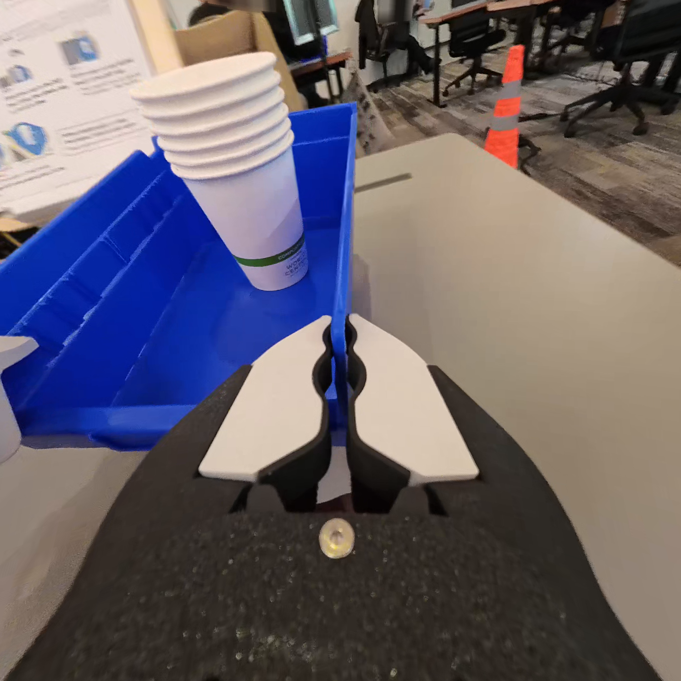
Operator: Measure point (x=485, y=90) to point (x=127, y=200), straight line. In millimetres, please. Answer in a sentence.
Robot: That's roughly 4744 millimeters.
Operator: Measure point (x=229, y=286) to point (x=187, y=248), straight line. In millimetres, please. Answer in a sentence.
Robot: That's roughly 78 millimeters.
Operator: Measure point (x=201, y=73) to point (x=548, y=123), straight line. In millimetres, please. Answer in a sentence.
Robot: That's roughly 3290 millimeters.
